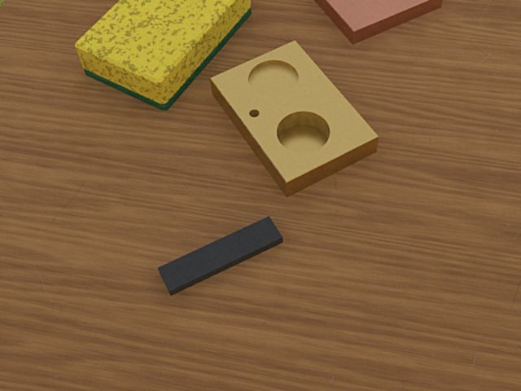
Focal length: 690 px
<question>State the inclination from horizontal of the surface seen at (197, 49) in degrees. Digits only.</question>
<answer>89</answer>
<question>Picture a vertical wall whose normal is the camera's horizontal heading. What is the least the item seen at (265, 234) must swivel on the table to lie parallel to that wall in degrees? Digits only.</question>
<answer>27</answer>
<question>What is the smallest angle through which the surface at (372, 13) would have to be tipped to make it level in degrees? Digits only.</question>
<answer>0</answer>
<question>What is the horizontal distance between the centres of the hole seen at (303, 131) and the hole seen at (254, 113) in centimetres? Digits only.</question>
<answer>3.5</answer>
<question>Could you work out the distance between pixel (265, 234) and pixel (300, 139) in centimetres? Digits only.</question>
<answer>7.6</answer>
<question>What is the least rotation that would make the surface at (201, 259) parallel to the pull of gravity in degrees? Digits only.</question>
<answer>90</answer>
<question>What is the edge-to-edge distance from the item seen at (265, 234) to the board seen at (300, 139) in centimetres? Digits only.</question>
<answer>2.0</answer>
